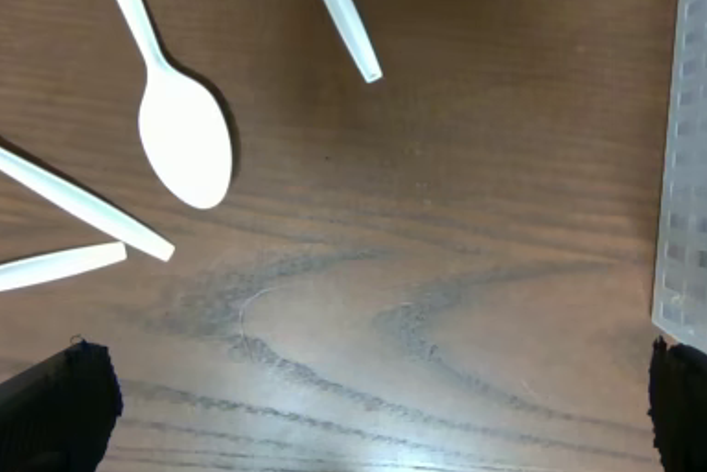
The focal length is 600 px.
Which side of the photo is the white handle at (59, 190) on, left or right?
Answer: left
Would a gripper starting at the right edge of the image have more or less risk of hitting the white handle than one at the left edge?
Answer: less
